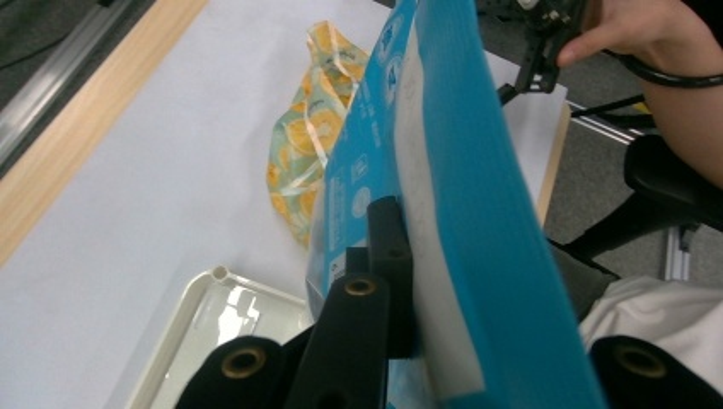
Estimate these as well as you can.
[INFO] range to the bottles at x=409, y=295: not in view
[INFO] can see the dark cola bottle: no
[INFO] blue snack pouch (x, y): x=461, y=212
